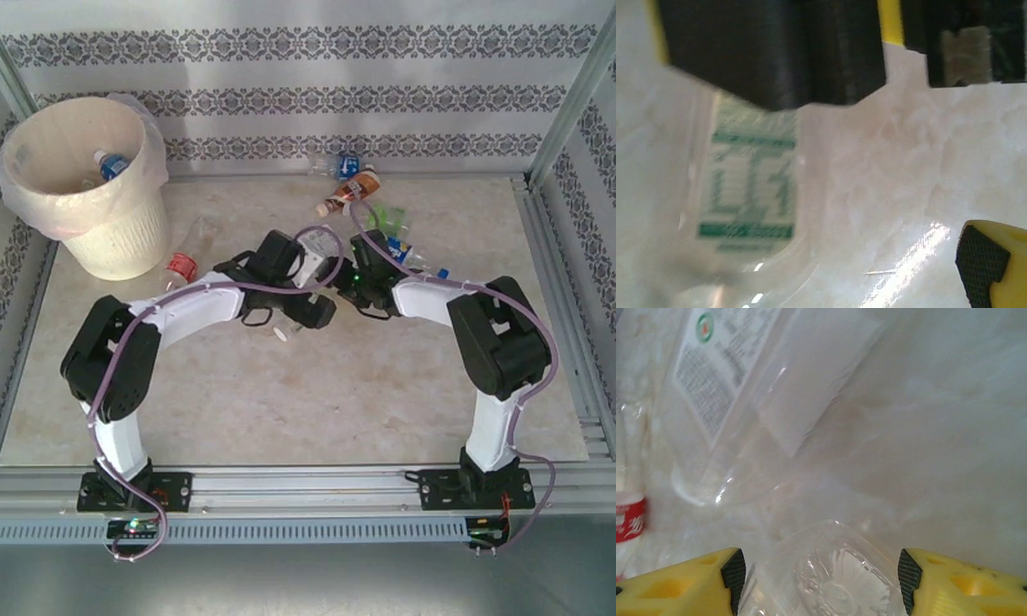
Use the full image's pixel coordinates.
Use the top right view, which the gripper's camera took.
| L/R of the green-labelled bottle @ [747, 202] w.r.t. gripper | Left |
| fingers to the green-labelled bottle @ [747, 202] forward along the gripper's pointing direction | 6.1 cm |
